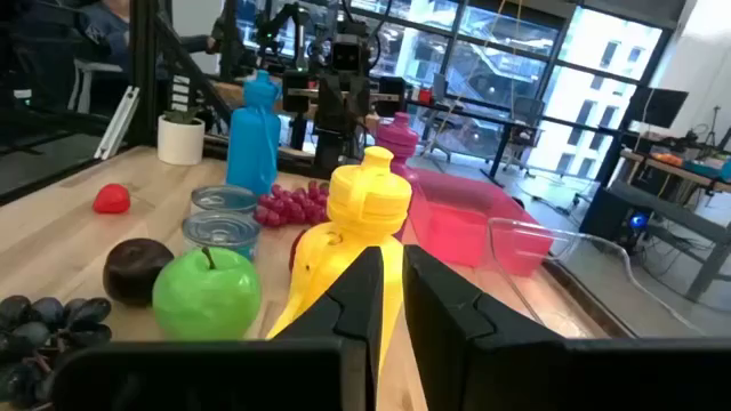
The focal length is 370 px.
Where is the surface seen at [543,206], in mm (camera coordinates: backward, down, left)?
(-4183, 38, -2030)

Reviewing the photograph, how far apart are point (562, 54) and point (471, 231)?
517.6cm

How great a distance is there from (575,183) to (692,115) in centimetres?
152.9

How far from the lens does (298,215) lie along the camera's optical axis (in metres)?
0.53

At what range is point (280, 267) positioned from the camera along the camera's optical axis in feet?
1.41

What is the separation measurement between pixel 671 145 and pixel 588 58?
2183 mm

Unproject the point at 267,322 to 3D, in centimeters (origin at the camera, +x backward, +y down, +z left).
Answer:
(-34.3, 11.1, 8.9)

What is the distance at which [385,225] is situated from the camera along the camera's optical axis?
0.666ft

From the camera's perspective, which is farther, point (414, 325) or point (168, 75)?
point (168, 75)

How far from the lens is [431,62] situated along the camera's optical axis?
15.578ft

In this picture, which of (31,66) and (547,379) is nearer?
(547,379)

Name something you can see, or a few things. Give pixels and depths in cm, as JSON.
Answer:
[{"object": "yellow bottle", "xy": [364, 223], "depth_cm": 19.7}]

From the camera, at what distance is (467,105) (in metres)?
4.94

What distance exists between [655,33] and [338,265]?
19.556 ft

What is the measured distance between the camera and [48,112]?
27.77 inches

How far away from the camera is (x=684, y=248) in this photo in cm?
291.7

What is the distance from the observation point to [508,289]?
0.51m

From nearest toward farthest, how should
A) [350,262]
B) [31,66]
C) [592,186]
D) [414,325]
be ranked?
[414,325], [350,262], [31,66], [592,186]
